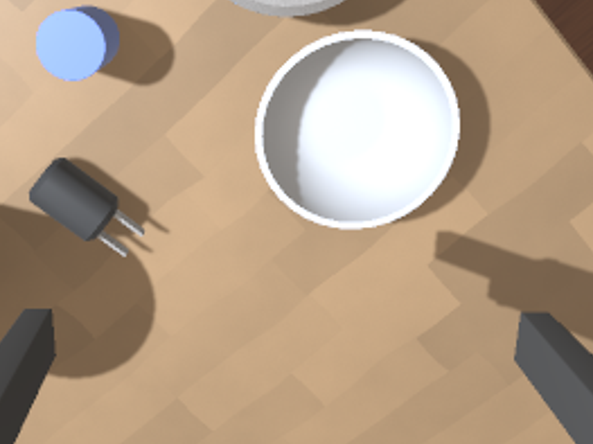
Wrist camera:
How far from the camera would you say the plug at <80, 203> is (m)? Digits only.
0.280
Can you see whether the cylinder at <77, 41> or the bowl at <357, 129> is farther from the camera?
bowl
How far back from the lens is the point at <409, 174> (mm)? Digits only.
299
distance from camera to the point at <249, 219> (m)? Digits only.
0.316
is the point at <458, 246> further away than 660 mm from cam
Nope
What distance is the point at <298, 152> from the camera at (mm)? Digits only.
300
